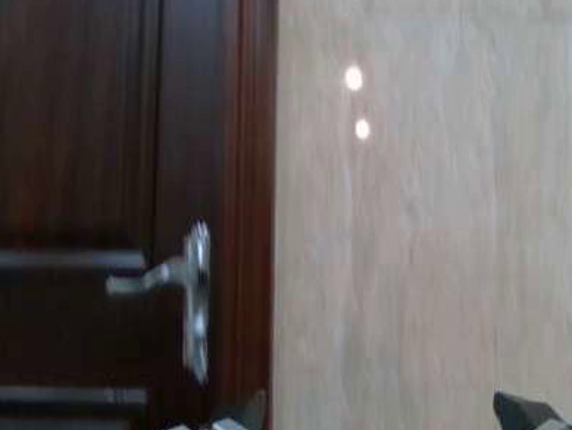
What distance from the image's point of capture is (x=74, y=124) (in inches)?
27.54

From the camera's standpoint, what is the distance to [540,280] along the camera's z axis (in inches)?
18.34

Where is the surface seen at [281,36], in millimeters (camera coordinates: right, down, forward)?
(-3, -151, 555)

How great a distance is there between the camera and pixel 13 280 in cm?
69.0

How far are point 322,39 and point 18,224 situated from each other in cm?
45.6

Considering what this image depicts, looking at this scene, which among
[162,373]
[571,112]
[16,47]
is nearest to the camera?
[571,112]

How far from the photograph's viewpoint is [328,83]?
21.17 inches

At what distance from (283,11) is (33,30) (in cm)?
38.3

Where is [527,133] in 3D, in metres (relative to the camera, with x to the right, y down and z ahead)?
(0.259, -0.067, 0.487)

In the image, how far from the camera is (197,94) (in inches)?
26.32

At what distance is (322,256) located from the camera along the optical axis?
0.517m

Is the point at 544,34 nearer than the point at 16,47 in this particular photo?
Yes

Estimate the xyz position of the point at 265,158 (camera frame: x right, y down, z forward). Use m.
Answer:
(-0.020, -0.044, 0.517)

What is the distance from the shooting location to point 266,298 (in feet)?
1.644

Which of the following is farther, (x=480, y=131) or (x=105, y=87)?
(x=105, y=87)

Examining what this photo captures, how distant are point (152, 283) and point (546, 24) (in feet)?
1.665

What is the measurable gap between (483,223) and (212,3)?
16.62 inches

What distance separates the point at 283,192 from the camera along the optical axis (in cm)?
53.4

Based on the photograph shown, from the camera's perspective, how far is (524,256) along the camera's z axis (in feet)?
1.549

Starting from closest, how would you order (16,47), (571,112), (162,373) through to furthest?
(571,112)
(162,373)
(16,47)

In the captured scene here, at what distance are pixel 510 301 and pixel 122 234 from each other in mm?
491

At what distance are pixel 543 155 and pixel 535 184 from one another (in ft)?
0.084

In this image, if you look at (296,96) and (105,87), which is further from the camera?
(105,87)
